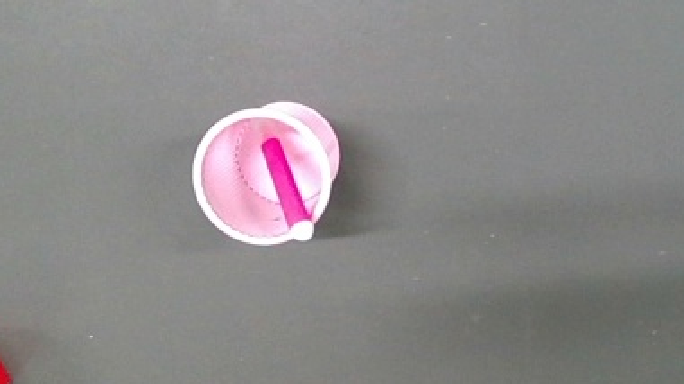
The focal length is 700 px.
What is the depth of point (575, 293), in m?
0.57
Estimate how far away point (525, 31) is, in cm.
52.2
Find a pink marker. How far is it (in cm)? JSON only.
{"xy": [298, 218], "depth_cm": 44.7}
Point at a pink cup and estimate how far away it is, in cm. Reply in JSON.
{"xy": [234, 183], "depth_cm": 51.7}
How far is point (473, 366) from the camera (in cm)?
58.6
